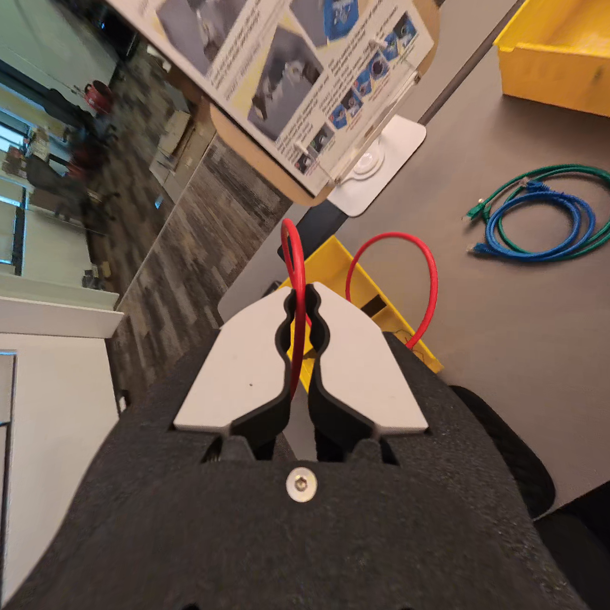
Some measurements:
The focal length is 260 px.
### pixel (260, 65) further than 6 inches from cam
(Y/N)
Y

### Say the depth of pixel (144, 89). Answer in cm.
395.9 centimetres

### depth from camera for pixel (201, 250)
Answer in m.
2.253 metres

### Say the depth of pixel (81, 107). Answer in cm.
499.9 centimetres

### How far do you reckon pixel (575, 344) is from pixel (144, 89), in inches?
225.2 inches

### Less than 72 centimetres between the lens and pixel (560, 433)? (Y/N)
Y

